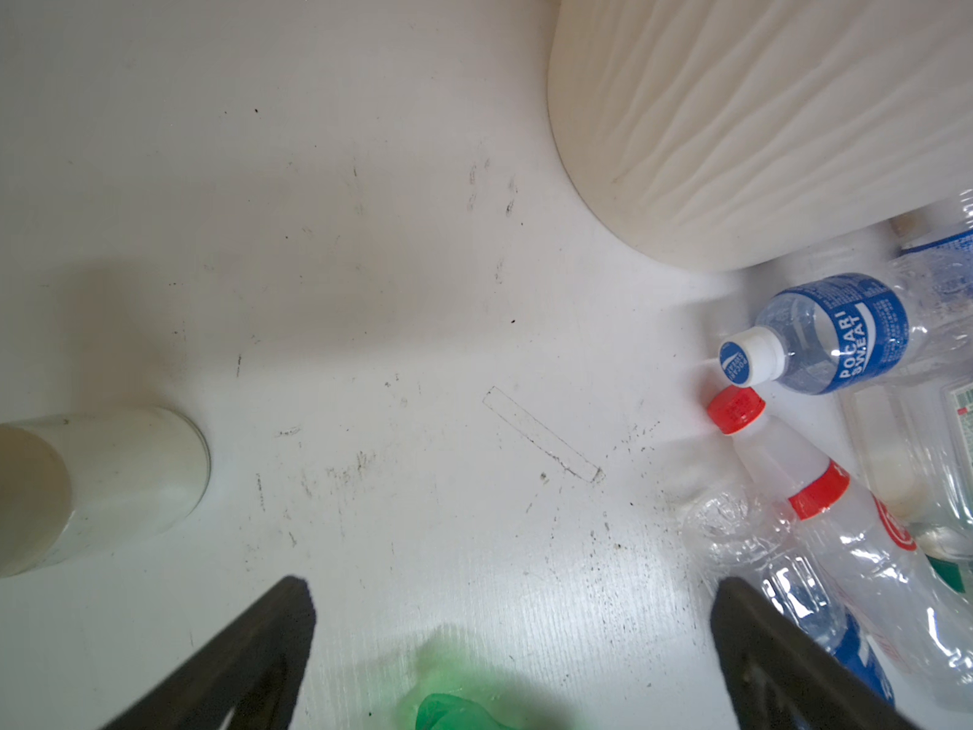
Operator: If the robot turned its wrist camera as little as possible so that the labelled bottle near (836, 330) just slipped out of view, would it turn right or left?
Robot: left
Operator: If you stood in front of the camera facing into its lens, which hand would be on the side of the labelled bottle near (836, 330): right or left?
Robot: left
